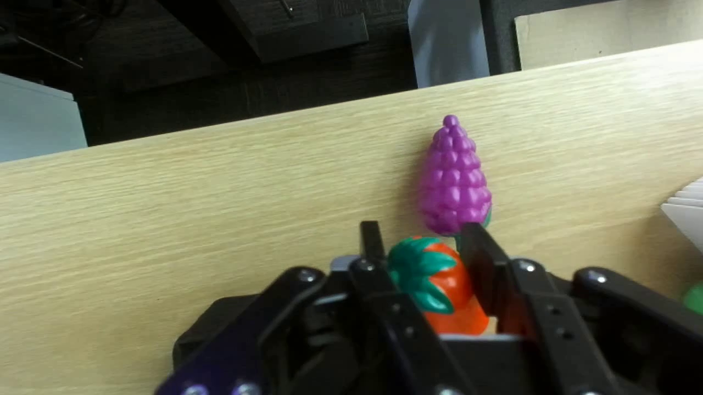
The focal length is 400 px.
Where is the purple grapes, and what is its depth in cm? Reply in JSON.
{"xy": [453, 178], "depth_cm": 24.2}
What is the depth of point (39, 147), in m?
0.898
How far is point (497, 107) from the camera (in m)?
0.279
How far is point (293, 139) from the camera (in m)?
0.281
